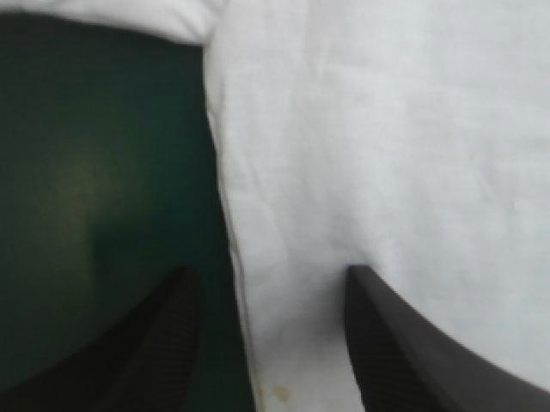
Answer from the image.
Question: Need depth of point <382, 105> from the camera.
Answer: Approx. 110 millimeters

Question: I want to know how far point <284, 64> is from the camera.
Answer: Approx. 106 millimeters

Question: Measure the straight-line distance from point <219, 125> to point <465, 81>.
Answer: Approx. 64 millimeters

Question: What's the depth to point <70, 367>?
Answer: Approx. 70 millimeters

Question: Tell me if point <465, 81> is beyond 70 millimeters from the camera.
Answer: Yes

Question: What's the distance from my viewpoint to point <315, 38>?
Answer: Approx. 104 millimeters

Question: I want to know how far point <219, 125> is from the camera.
Answer: Approx. 109 millimeters

